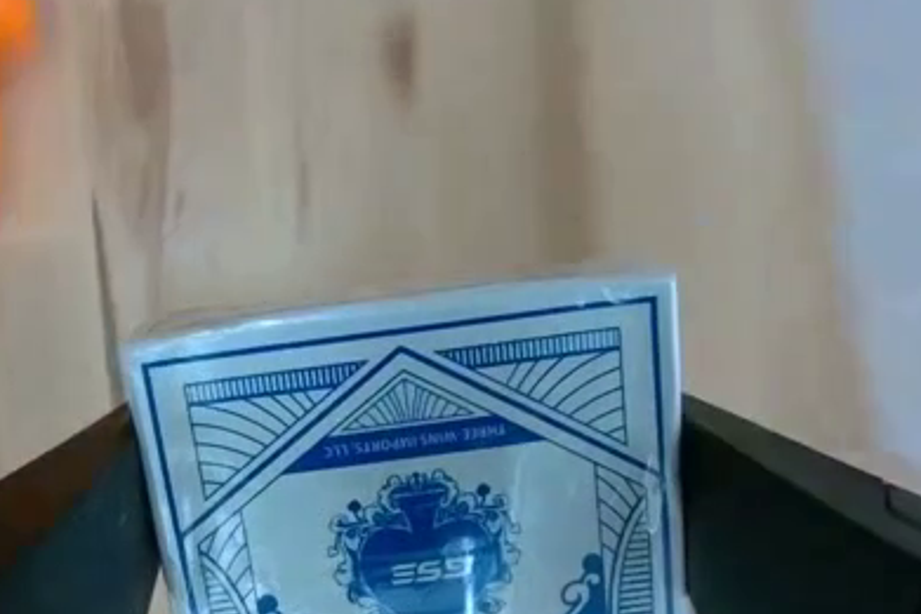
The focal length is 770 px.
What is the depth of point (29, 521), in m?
0.069
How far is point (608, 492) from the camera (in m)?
0.093
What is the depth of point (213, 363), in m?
0.090
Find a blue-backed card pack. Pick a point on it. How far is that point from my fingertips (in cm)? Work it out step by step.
Where the fingertips would meet: pixel (426, 437), depth ≈ 10.9 cm
Blue-backed card pack: pixel (411, 448), depth ≈ 9.2 cm
Forward = object depth - fingertip depth = 9.2 - 10.9 = -1.7 cm
Right of the fingertips ≈ -0.3 cm
Down from the fingertips ≈ -0.2 cm
Straight-line distance = √(forward² + right² + down²) = √((-1.7)² + (-0.3)² + (-0.2)²) = 1.7 cm
